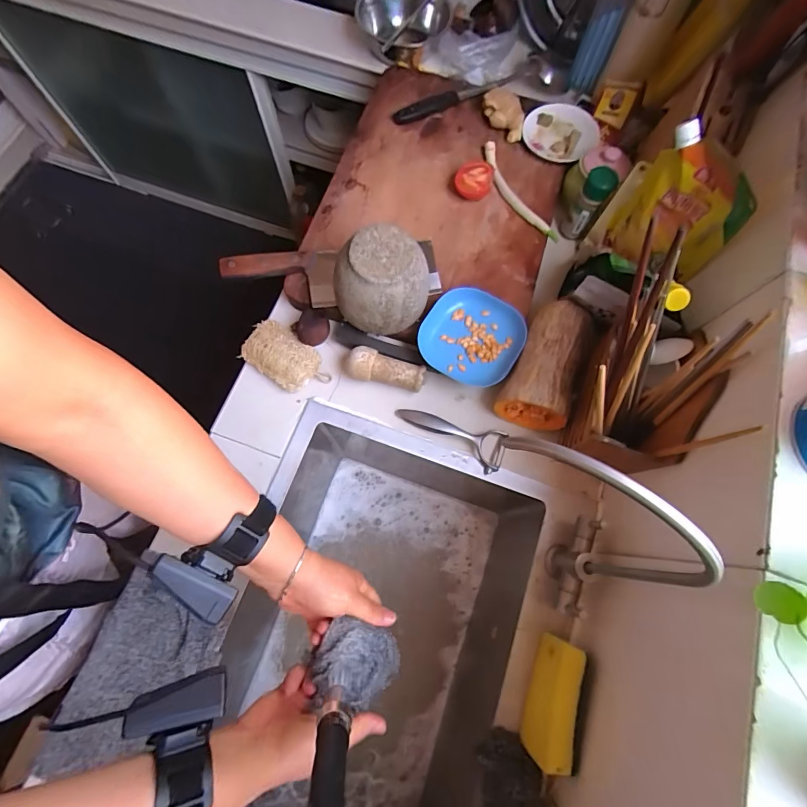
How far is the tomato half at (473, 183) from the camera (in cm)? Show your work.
Edge pixels: (452, 181), (493, 181)
Physical size ≈ 6.1 cm
Apparent size = 493 - 452 = 41 px
Focal length ≈ 410 px
Depth = focal length × physical size / apparent size = 410 × 6.1 / 41 = 61.0 cm
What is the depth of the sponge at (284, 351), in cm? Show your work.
Edge pixels: (254, 328), (327, 382)
Physical size ≈ 12.6 cm
Apparent size = √((327 - 254)² + (382 - 328)²) = 91 px
Depth = focal length × physical size / apparent size = 410 × 12.6 / 91 = 56.8 cm
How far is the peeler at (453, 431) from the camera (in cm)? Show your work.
Edge pixels: (396, 415), (500, 443)
Physical size ≈ 14.3 cm
Apparent size = √((500 - 396)² + (443 - 415)²) = 108 px
Depth = focal length × physical size / apparent size = 410 × 14.3 / 108 = 54.3 cm
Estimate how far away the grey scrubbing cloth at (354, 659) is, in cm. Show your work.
Edge pixels: (352, 617), (352, 714)
Physical size ≈ 9.4 cm
Apparent size = 714 - 617 = 97 px
Depth = focal length × physical size / apparent size = 410 × 9.4 / 97 = 39.7 cm
